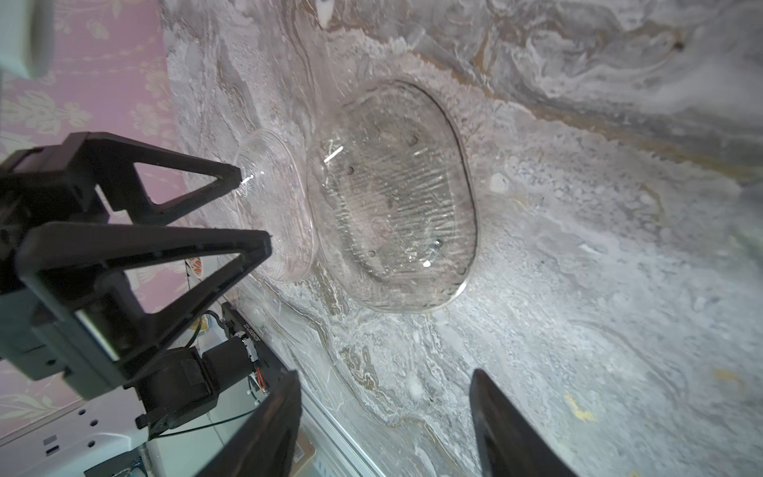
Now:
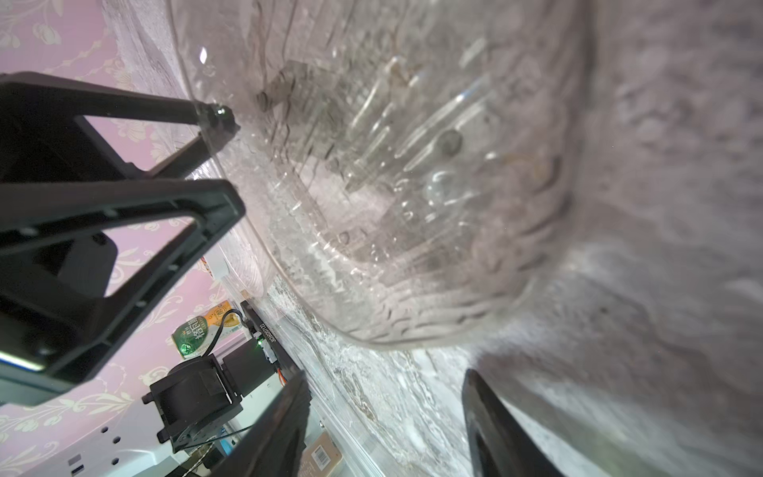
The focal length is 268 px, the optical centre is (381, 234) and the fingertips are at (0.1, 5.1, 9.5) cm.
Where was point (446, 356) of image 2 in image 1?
[457, 305]
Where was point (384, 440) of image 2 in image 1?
[379, 406]
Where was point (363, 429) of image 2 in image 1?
[355, 406]
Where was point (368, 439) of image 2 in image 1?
[358, 414]
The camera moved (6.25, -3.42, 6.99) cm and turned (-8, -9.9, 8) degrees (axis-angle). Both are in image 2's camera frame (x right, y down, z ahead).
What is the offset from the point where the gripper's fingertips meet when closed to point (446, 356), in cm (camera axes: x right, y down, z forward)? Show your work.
Match in image 1: (457, 305)
Lens distortion: small
Corrected for the turn = (457, 305) rotated by (8, 9.9, -8) degrees = (515, 255)
Shift in y = 255 - 356 = -101 px
Pixels from centre = 255 - 234 = 21 px
Depth = (focal length * move down - pixels from centre * move ahead) / shift = (268 * (-3.42) - 21 * 6.99) / (-101) = (-916.56 - 146.79) / (-101) = -1063.35 / (-101) = 10.5 cm
Right of the camera ≈ 2.5 cm
Down from the camera ≈ 4.5 cm
Offset = (right, down, depth) - fingertips = (2.5, 4.5, 10.5) - (0.1, 5.1, 9.5) = (2.4, -0.6, 1.0) cm
Between the fingers? maybe
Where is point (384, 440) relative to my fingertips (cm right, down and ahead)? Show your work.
Match in image 1: (379, 406)
Lens distortion: small
Corrected for the turn = (379, 406) rotated by (8, 9.9, -8) degrees = (444, 356)
Shift in y = 356 - 440 = -84 px
Pixels from centre = 356 - 234 = 122 px
Depth = (focal length * move down - pixels from centre * move ahead) / shift = (268 * (-3.42) - 122 * 6.99) / (-84) = (-916.56 - 852.78) / (-84) = -1769.34 / (-84) = 21.1 cm
Right of the camera ≈ 0.2 cm
Down from the camera ≈ 15.2 cm
Offset = (right, down, depth) - fingertips = (0.2, 15.2, 21.1) - (0.1, 5.1, 9.5) = (0.1, 10.1, 11.6) cm
Between the fingers? no
